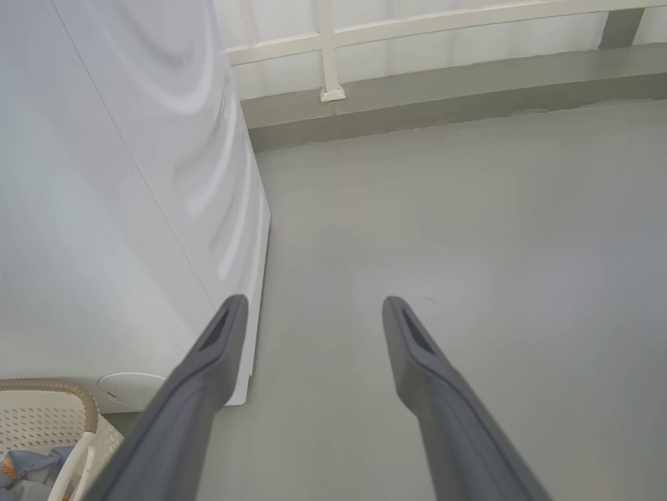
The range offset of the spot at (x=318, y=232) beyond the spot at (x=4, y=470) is 38.0 centimeters.
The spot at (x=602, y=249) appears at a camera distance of 59.5 centimeters.
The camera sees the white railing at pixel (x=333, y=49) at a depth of 101.6 centimeters.
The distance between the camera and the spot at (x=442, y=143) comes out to 95.2 centimeters.
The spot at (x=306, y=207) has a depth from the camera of 81.2 centimeters.
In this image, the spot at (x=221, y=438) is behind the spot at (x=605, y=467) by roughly 6.8 centimeters.
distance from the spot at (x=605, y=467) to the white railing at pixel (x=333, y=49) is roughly 108.1 centimeters
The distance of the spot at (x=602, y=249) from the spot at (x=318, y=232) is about 50.2 centimeters.
